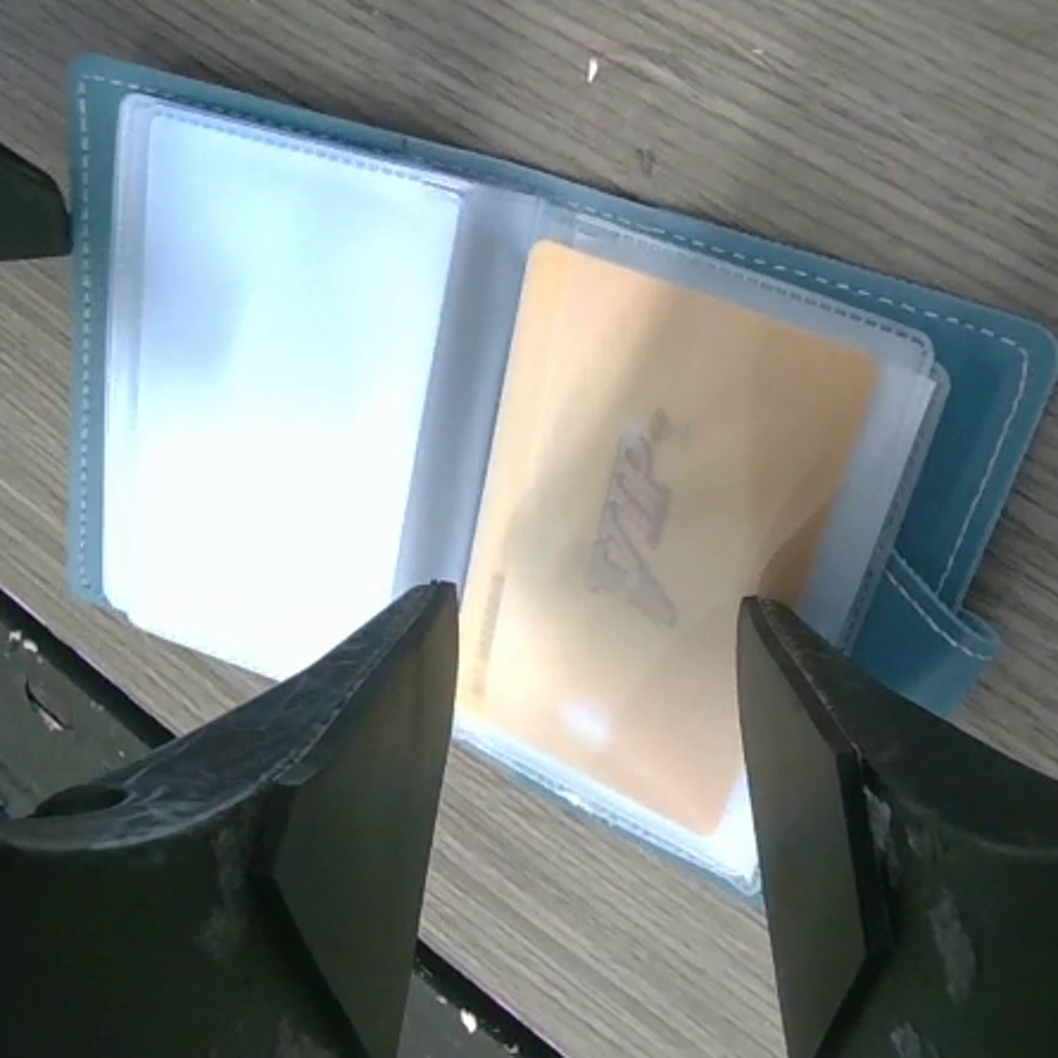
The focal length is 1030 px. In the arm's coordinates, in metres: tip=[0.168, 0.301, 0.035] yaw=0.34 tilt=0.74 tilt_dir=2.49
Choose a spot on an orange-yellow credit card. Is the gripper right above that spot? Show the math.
Orange-yellow credit card: at (664, 512)
Going straight down, the gripper lands at: (620, 594)
Gap right in the image ~ 0.007 m
Gap up in the image ~ 0.014 m
Image right, in the arm's axes = (cos(yaw), sin(yaw)) = (cos(0.34), sin(0.34)) = (0.943, 0.333)
Image up, in the arm's axes = (-sin(yaw), cos(yaw)) = (-0.333, 0.943)
Move = gap right * image right + gap up * image up = 0.007 * (0.943, 0.333) + 0.014 * (-0.333, 0.943) = (0.002, 0.016) m
New position = tip + move = (0.168, 0.301) + (0.002, 0.016) = (0.170, 0.317) m
Length of the move = sqrt(0.002**2 + 0.016**2) = 0.016 m
Lined up (within 0.02 m)? 0.016 < 0.02, so yes
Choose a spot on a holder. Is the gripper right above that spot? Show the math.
Holder: at (269, 357)
Going straight down, the gripper lands at: (620, 594)
Gap right in the image ~ -0.062 m
Gap up in the image ~ 0.034 m
Image right, in the arm's axes = (cos(yaw), sin(yaw)) = (cos(0.34), sin(0.34)) = (0.943, 0.333)
Image up, in the arm's axes = (-sin(yaw), cos(yaw)) = (-0.333, 0.943)
Move = gap right * image right + gap up * image up = -0.062 * (0.943, 0.333) + 0.034 * (-0.333, 0.943) = (-0.070, 0.011) m
New position = tip + move = (0.168, 0.301) + (-0.070, 0.011) = (0.098, 0.312) m
Length of the move = sqrt((-0.070)**2 + 0.011**2) = 0.071 m
Lined up (within 0.02 m)? 0.071 >= 0.02, so no
